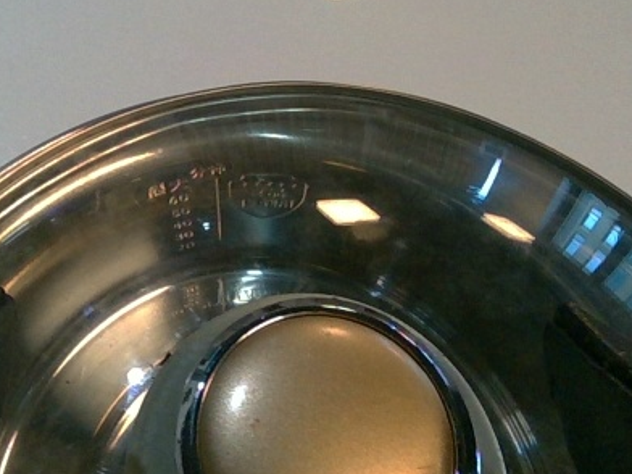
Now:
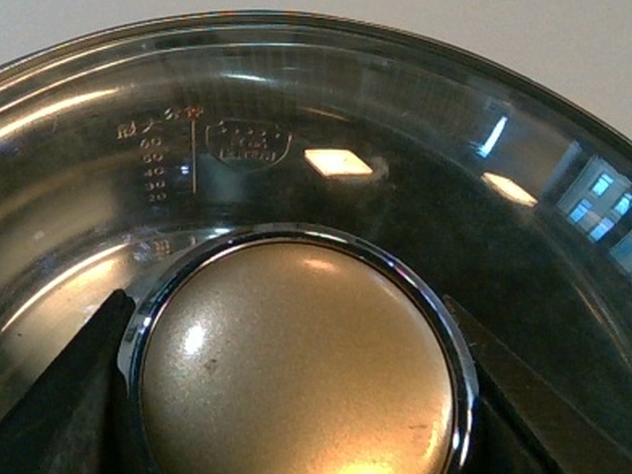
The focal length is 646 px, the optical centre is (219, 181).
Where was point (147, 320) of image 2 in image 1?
[200, 385]
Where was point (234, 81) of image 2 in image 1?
[250, 143]
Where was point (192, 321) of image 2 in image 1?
[237, 387]
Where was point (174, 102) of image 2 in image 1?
[198, 163]
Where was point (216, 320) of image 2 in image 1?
[256, 385]
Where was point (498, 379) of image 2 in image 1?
on the gripper
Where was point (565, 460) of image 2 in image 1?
on the gripper
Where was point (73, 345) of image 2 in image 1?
on the gripper
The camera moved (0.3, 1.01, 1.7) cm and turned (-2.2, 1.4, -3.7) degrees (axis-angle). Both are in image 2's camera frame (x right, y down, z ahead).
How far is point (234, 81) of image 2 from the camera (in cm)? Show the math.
Match in image 1: (250, 143)
Lens distortion: small
With the camera's turn undone = (250, 143) rotated by (2.2, -1.4, 3.7) degrees = (237, 120)
Shift in y = 120 − 81 = 39 px
Pixels from centre = 120 − 181 = -61 px
Depth = (focal length × move down − pixels from centre × move ahead) / shift = (646 × 1.01 − (-61) × 1.7) / 39 = (652.46 − (-103.7)) / 39 = 756.16 / 39 = 19.4 cm
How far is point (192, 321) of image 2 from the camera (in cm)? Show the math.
Match in image 1: (237, 387)
Lens distortion: small
With the camera's turn undone = (237, 387) rotated by (2.2, -1.4, 3.7) degrees = (209, 360)
Shift in y = 360 − 321 = 39 px
Pixels from centre = 360 − 181 = 179 px
Depth = (focal length × move down − pixels from centre × move ahead) / shift = (646 × 1.01 − 179 × 1.7) / 39 = (652.46 − 304.3) / 39 = 348.16 / 39 = 8.9 cm
